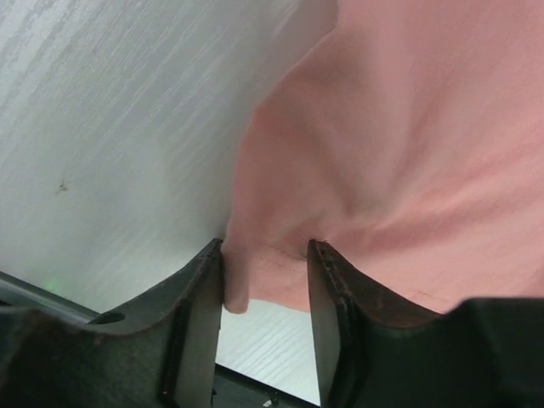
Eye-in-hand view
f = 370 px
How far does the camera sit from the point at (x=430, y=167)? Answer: 13.9 cm
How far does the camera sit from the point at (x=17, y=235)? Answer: 13.8 cm
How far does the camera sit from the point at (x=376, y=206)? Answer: 14.4 cm
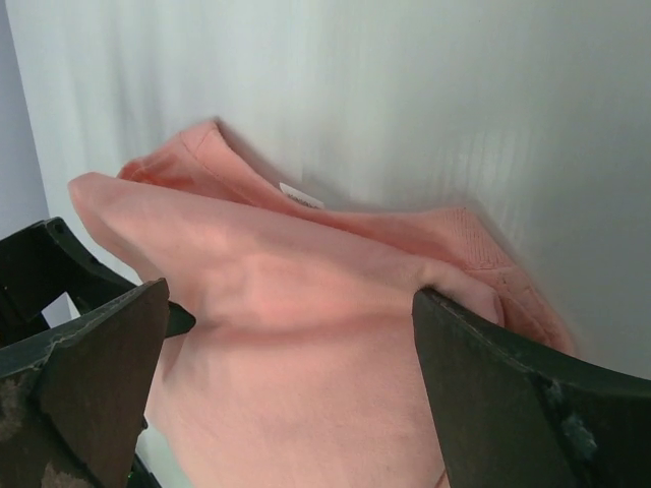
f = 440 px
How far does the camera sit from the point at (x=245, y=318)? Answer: 21.3 cm
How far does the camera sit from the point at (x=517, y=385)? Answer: 8.2 cm
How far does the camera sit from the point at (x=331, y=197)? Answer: 18.0 cm
